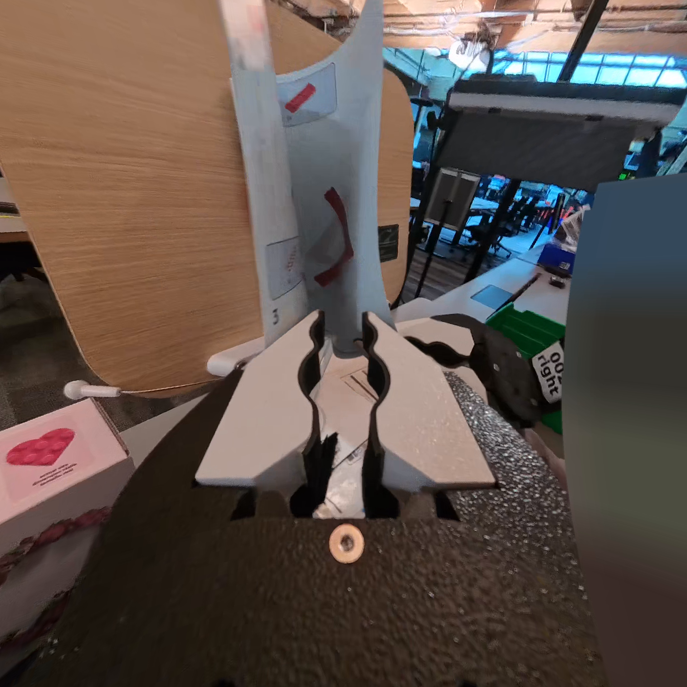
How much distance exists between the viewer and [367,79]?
11.7 cm

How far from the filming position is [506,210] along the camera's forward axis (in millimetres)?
1413

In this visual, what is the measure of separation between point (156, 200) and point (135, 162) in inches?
0.71

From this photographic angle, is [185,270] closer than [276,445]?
No

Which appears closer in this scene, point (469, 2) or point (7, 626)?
point (7, 626)

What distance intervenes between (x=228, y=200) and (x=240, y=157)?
1.10 inches

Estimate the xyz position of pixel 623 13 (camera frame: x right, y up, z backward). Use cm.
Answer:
(379.2, 447.6, -390.9)

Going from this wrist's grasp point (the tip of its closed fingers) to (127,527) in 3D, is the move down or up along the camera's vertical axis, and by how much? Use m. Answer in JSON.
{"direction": "down", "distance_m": 0.050}

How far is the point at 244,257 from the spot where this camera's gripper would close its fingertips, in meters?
0.103

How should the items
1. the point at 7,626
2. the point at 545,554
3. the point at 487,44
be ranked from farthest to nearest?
the point at 487,44 → the point at 7,626 → the point at 545,554

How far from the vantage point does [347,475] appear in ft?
1.105

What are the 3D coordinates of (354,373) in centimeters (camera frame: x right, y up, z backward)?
(1.8, -5.0, -48.8)

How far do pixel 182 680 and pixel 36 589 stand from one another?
0.739ft

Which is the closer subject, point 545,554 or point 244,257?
point 545,554

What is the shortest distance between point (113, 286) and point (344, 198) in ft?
0.427

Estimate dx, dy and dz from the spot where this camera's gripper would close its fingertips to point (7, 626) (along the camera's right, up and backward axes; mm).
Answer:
(-190, -175, -11)

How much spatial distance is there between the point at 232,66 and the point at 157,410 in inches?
58.57

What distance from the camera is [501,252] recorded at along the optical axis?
15.356ft

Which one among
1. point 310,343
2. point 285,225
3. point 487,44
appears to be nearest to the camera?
point 310,343

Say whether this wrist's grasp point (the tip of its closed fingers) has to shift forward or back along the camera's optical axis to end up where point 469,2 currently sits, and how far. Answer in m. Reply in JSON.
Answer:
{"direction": "forward", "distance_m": 4.564}

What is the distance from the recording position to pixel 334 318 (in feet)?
0.565

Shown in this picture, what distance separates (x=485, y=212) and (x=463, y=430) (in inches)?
193.19

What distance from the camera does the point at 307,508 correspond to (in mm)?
296

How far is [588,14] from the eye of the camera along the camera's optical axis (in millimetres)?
1054

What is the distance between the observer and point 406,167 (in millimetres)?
334

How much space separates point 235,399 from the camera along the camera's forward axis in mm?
84

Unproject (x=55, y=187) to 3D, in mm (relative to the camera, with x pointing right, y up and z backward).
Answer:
(-128, 69, -128)
